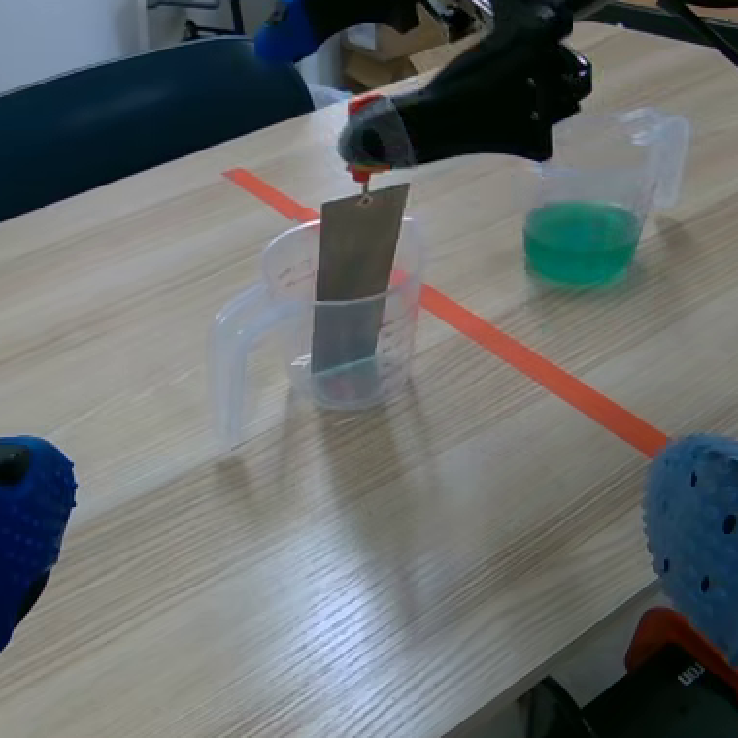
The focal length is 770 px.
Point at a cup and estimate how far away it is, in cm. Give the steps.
Pixel: (346, 348)
Opposite edges: (213, 336), (414, 328)
Span in pixels = sqrt((414 - 213)^2 + (336 - 328)^2) = 201 px
Real span ≈ 11.1 cm
Depth = focal length * real span / span in pixels = 770 * 11.1 / 201 = 42.5 cm
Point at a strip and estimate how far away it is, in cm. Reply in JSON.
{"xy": [529, 362], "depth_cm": 46.3}
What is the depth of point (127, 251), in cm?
61.8
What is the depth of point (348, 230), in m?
0.358
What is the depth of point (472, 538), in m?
0.372
